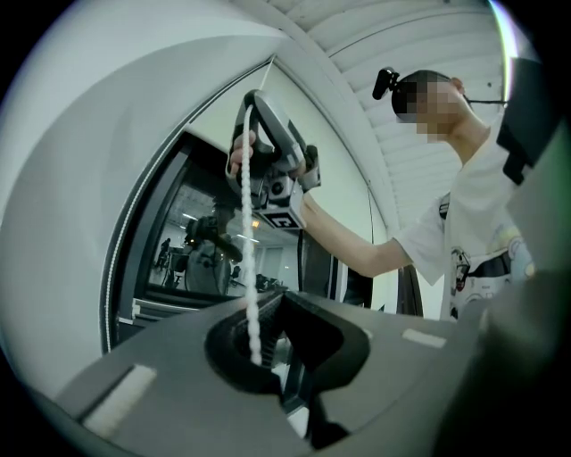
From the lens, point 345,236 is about 28 centimetres away.
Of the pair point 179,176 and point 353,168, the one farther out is point 353,168.
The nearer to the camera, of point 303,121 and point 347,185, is point 303,121.
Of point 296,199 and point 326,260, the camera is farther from point 326,260.
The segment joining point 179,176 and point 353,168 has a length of 141 centimetres.
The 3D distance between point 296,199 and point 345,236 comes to 16 centimetres.
